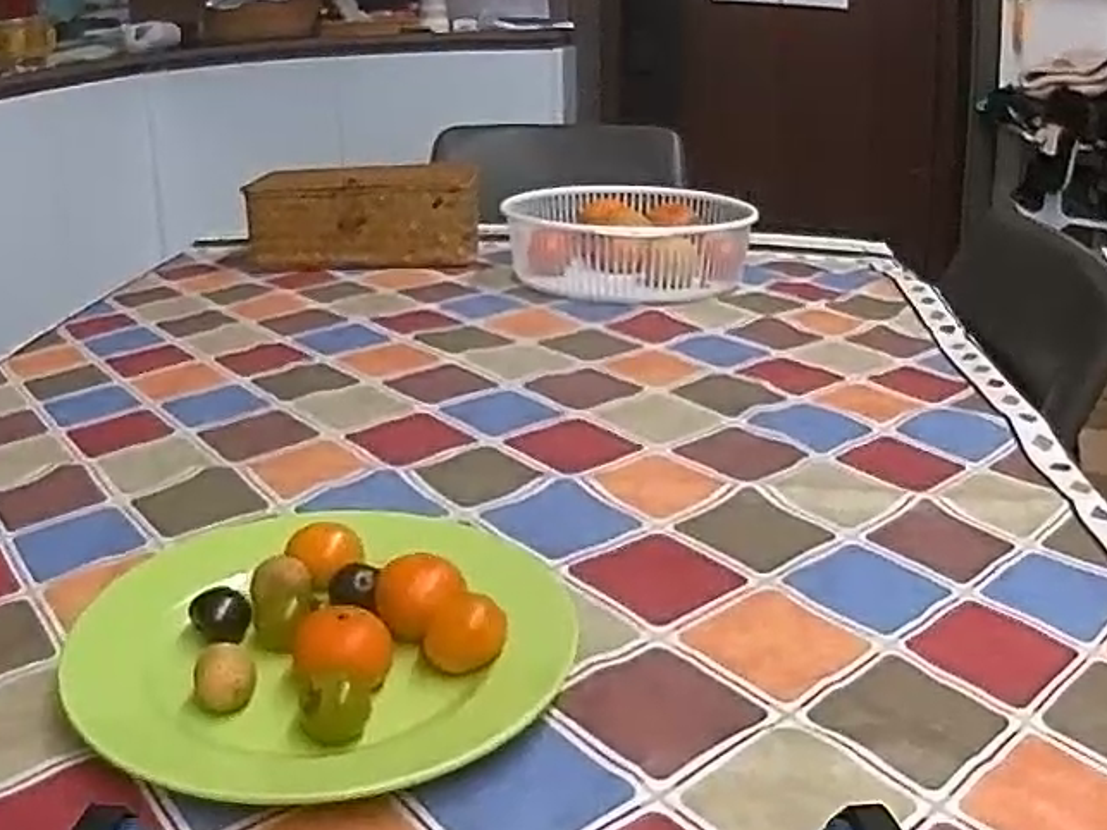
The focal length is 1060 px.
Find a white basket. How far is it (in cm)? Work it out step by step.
Location: (579, 259)
Endpoints: (510, 243), (748, 243)
Apparent size = 748 − 510 = 238 px
Physical size ≈ 22.8 cm
Depth = focal length × physical size ÷ apparent size = 1060 × 22.8 ÷ 238 = 101.5 cm
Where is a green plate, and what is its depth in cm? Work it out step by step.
Location: (129, 648)
Endpoints: (58, 667), (576, 648)
Apparent size = √((576 − 58)² + (667 − 648)²) = 518 px
Physical size ≈ 21.6 cm
Depth = focal length × physical size ÷ apparent size = 1060 × 21.6 ÷ 518 = 44.2 cm
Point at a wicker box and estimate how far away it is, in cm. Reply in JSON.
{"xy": [369, 212], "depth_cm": 110.3}
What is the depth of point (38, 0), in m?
2.20
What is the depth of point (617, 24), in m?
2.28
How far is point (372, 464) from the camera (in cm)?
64.4
